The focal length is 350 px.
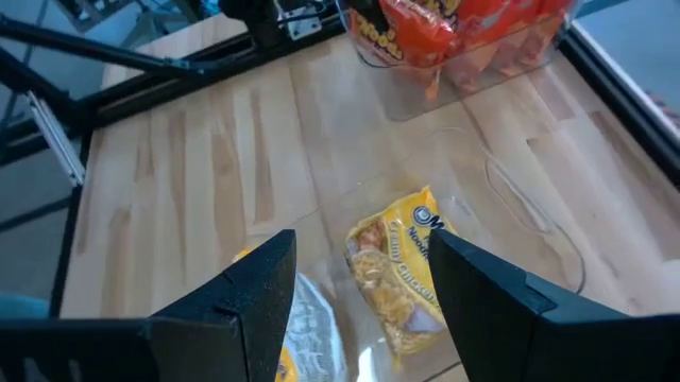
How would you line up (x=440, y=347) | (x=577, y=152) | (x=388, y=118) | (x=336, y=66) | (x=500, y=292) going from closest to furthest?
(x=500, y=292)
(x=440, y=347)
(x=577, y=152)
(x=388, y=118)
(x=336, y=66)

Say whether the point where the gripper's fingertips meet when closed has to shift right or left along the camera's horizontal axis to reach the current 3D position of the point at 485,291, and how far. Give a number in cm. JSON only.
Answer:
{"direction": "right", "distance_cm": 2.1}

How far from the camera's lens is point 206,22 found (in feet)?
2.225

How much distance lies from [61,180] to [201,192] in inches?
11.37

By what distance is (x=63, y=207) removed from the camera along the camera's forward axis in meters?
0.547

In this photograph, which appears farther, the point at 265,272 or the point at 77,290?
the point at 77,290

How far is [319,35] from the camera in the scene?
557 mm

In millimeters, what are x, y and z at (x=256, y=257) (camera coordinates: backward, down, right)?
(-85, 16, -19)

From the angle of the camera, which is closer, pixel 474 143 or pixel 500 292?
pixel 500 292

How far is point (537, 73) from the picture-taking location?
0.432m

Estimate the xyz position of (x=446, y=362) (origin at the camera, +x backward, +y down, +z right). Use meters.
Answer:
(-0.319, 0.160, 0.104)

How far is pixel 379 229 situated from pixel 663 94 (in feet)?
1.131

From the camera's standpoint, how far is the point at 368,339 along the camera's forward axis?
345 millimetres

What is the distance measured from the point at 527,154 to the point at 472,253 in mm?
358

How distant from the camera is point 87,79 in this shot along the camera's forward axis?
62.6 cm

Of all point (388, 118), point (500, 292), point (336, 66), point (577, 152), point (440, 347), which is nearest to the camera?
point (500, 292)

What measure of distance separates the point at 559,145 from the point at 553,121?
3.4 centimetres

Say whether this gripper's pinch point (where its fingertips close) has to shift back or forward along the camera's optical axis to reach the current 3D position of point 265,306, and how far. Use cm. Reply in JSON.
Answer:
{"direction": "back", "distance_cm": 3.6}

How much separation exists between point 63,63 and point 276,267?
70.3 cm

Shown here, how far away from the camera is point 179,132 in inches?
21.92

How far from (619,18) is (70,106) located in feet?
2.764

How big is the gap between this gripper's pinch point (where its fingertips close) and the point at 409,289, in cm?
23.2

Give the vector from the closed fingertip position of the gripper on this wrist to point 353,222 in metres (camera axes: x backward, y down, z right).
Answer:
(-0.297, 0.019, 0.011)

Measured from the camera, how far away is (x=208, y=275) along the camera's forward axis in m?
0.424

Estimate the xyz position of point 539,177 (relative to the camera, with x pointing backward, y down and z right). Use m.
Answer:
(-0.373, -0.014, 0.221)

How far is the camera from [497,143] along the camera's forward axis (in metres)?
0.403

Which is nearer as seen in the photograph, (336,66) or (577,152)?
(577,152)
